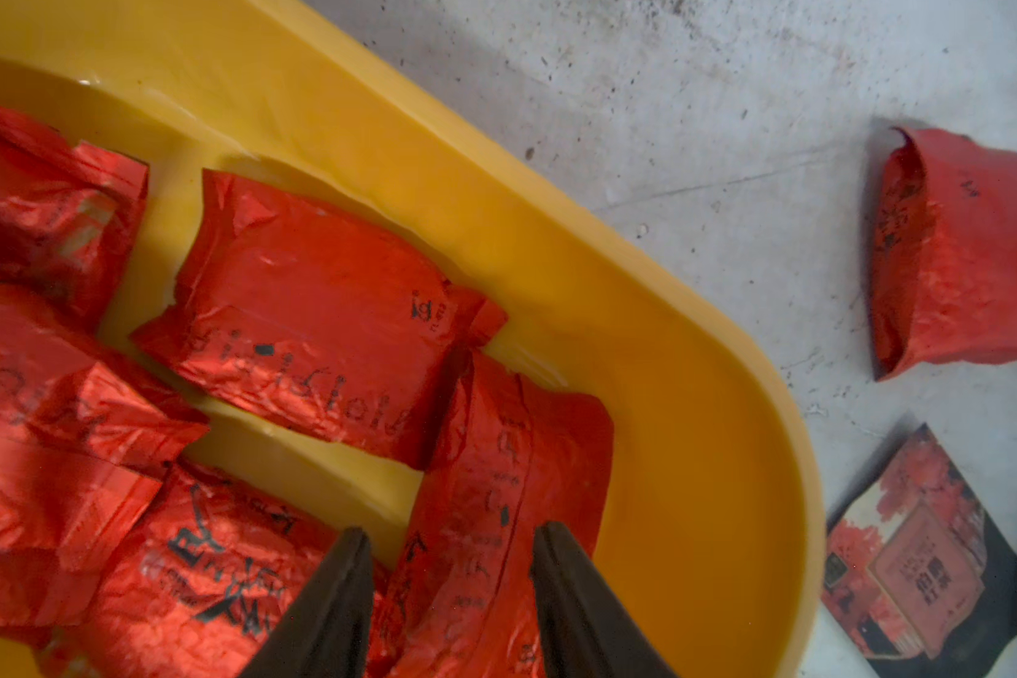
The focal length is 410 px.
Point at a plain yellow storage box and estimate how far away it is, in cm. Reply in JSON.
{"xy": [161, 52], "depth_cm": 10.4}
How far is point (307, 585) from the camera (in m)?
0.07
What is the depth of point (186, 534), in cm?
10.3
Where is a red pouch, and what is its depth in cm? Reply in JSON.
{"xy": [317, 323], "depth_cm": 11.2}
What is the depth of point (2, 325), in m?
0.09
